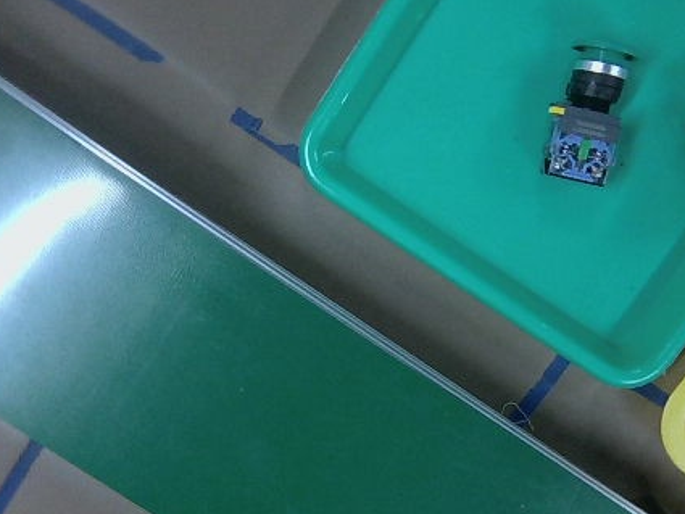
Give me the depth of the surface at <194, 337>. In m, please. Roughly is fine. 0.40 metres, roughly.
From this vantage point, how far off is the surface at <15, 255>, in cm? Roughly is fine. Estimated at 40 centimetres.
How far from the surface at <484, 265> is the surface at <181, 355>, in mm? I get 181 millimetres.
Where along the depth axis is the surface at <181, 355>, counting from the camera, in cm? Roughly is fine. Somewhere near 40 centimetres.
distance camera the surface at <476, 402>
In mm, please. The depth is 403 millimetres.
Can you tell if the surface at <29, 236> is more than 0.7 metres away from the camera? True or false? False.
